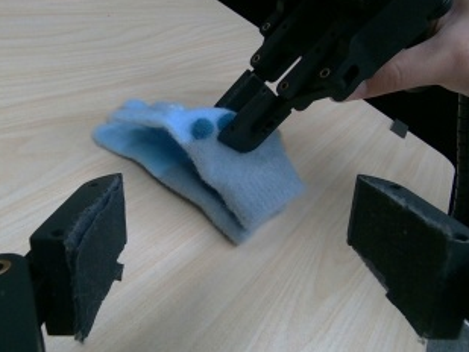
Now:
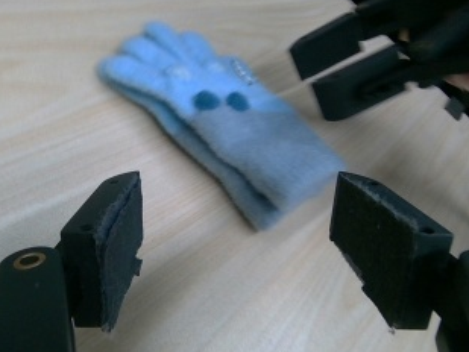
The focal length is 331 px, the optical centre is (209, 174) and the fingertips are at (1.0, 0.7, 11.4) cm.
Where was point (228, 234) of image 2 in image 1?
[211, 250]
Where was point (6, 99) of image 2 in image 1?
[23, 166]
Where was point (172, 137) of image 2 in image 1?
[158, 179]
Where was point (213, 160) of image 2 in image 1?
[195, 189]
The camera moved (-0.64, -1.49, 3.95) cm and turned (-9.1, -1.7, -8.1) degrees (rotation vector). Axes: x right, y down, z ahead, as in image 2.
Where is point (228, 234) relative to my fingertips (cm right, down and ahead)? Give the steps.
In image 1: (211, 250)
Lens distortion: small
Corrected for the turn = (211, 250) rotated by (9.1, 1.7, 8.1) degrees = (214, 197)
Shift in y = 197 - 234 = -37 px
Pixels from centre = 197 - 174 = 23 px
Depth = (focal length * move down - pixels from centre * move ahead) / shift = (331 * (-1.49) - 23 * 3.95) / (-37) = (-493.19 - 90.85) / (-37) = -584.04 / (-37) = 15.8 cm
Right of the camera = (x - centre x) * depth / focal length = (228 - 209) * 15.8 / 331 = 0.9 cm
Down from the camera = (y - centre y) * depth / focal length = (234 - 174) * 15.8 / 331 = 2.9 cm
Offset = (right, down, depth) - fingertips = (0.9, 2.9, 15.8) - (1.0, 0.7, 11.4) = (-0.1, 2.2, 4.4) cm
Between the fingers? no
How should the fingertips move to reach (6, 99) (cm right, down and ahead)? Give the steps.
In image 1: (23, 166)
Lens distortion: small
Corrected for the turn = (23, 166) rotated by (9.1, 1.7, 8.1) degrees = (38, 88)
Shift in x = 38 - 6 = 32 px
Pixels from centre = 38 - 209 = -171 px
Depth = (focal length * move right - pixels from centre * move ahead) / shift = (331 * (-0.64) - (-171) * 3.95) / 32 = (-211.84 - (-675.45)) / 32 = 463.61 / 32 = 14.5 cm
Right of the camera = (x - centre x) * depth / focal length = (6 - 209) * 14.5 / 331 = -8.9 cm
Down from the camera = (y - centre y) * depth / focal length = (99 - 174) * 14.5 / 331 = -3.3 cm
Offset = (right, down, depth) - fingertips = (-8.9, -3.3, 14.5) - (1.0, 0.7, 11.4) = (-9.9, -4.0, 3.1) cm
Between the fingers? no
